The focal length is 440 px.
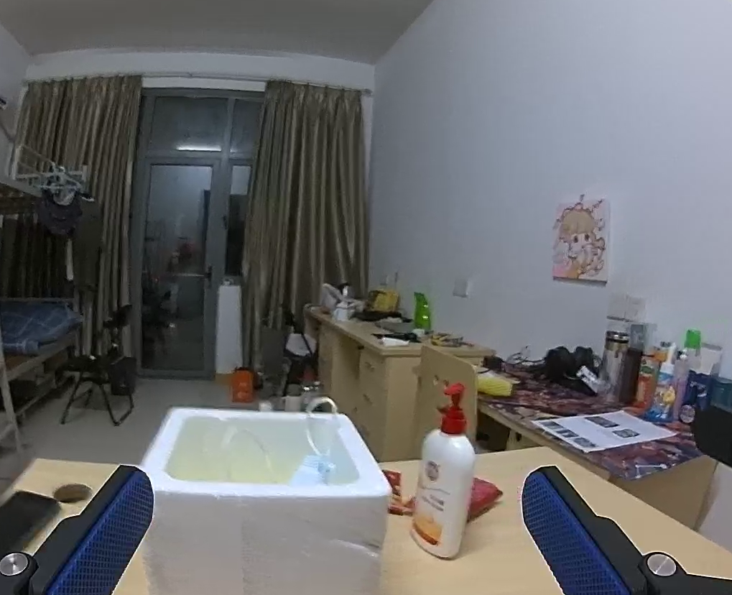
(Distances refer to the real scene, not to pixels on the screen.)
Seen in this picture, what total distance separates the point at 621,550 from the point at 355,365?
2521 millimetres

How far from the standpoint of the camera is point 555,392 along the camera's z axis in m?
1.217

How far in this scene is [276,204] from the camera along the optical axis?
359.7cm

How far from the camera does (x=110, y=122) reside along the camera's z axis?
10.096 ft

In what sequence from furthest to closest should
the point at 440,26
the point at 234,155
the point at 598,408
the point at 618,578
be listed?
the point at 234,155
the point at 440,26
the point at 598,408
the point at 618,578

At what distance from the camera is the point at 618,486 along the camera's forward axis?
0.641 m

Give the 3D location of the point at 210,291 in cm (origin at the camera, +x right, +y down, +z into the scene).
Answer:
(-132.1, -6.6, 362.5)

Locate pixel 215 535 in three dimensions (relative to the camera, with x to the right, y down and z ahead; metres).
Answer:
(-0.096, 0.152, 0.243)

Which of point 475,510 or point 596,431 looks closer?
point 475,510

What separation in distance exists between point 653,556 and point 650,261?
140.6cm

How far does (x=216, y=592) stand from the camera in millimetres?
246

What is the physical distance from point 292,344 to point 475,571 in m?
2.771

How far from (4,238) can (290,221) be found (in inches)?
101.19

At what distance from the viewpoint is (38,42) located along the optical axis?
2.605 meters

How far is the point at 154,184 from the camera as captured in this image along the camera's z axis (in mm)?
3433

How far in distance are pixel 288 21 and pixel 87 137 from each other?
6.278 feet

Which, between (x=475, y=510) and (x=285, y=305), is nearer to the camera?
(x=475, y=510)

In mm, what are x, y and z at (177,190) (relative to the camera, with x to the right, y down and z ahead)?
(-1606, -956, 3498)

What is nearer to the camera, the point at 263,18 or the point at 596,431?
the point at 596,431

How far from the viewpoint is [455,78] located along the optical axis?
2.407 meters

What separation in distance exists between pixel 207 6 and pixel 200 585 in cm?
364.1

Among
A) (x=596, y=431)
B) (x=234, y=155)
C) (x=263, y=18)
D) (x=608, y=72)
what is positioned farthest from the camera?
(x=234, y=155)

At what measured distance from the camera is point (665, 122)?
1084 mm
